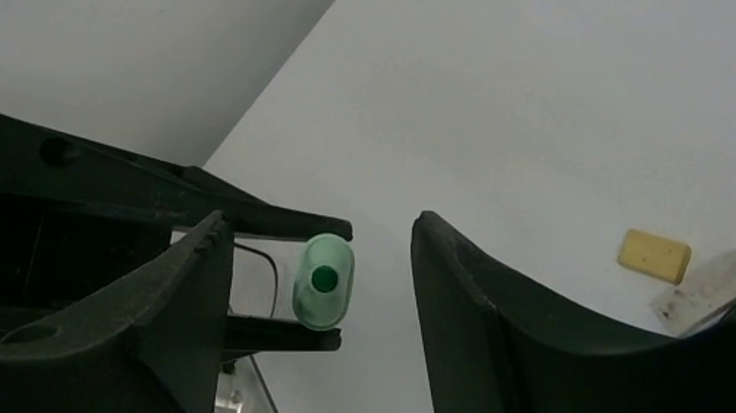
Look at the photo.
What's the left-right separation from the fingertips to the beige eraser @ (660, 257)? Measure in m.
=> 0.187 meters right
how far do the fingers have to go forward to get to the beige eraser @ (660, 257)
Measure in m.
=> 0.079 meters
From the wrist camera view, how far is the green-capped marker from the fingertips? Measure in m.
=> 0.015 meters
